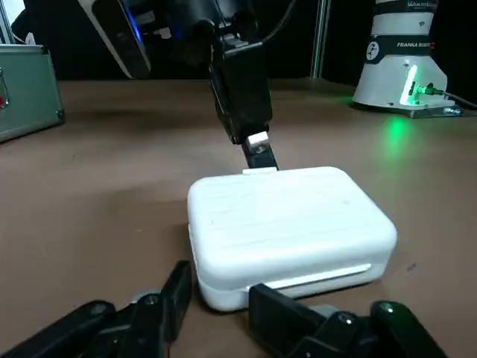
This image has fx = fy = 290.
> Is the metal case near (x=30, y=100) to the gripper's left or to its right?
left
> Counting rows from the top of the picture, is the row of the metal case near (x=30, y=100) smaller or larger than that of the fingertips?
smaller
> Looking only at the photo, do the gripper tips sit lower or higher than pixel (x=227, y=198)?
lower
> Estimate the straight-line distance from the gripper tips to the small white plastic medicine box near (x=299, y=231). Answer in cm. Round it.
5
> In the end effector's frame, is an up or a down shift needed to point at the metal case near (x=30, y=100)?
up
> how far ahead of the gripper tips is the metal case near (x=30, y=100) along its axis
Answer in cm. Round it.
27
